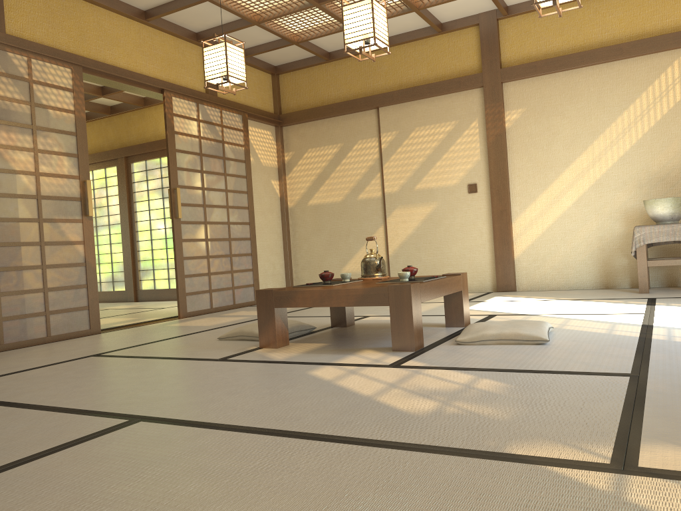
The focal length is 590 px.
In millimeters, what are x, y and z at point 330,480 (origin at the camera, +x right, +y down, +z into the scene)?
(-23, 537, 1406)

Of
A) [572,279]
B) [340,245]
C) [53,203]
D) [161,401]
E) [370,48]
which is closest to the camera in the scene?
[161,401]

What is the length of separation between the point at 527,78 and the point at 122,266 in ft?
21.3

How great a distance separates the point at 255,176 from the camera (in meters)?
7.21

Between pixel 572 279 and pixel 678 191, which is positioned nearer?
pixel 678 191

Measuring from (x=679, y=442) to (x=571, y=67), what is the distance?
5194 millimetres

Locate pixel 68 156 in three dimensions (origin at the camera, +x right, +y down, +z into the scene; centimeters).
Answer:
(-222, -81, 482)

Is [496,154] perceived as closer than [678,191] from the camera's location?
No

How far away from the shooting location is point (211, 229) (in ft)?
20.6

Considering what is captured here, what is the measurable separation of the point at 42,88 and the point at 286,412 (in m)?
3.87

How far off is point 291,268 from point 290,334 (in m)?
3.75

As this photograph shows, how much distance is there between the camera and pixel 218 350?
11.6 ft

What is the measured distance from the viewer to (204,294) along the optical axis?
20.2 ft

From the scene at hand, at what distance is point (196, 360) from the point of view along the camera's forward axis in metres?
3.26

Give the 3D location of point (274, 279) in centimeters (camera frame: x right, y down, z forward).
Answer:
(-83, 30, 744)

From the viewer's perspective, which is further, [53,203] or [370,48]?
[53,203]

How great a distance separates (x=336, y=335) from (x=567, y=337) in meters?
1.44

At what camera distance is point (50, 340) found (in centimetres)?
458

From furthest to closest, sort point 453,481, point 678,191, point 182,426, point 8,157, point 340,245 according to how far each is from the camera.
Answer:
point 340,245, point 678,191, point 8,157, point 182,426, point 453,481

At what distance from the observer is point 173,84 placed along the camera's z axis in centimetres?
597

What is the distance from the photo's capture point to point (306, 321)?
4.77m

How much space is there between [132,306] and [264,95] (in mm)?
3350

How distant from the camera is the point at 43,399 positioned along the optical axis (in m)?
2.52
